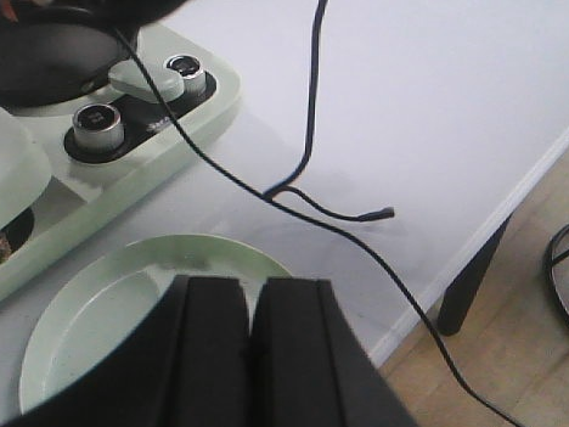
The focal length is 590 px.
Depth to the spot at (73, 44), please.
It's 0.501 meters away.
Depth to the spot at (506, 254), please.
It's 1.507 meters away.
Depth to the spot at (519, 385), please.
It's 1.294 meters away.
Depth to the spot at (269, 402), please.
It's 0.079 meters away.
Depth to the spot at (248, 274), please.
It's 0.419 meters away.
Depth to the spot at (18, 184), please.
It's 0.332 meters away.
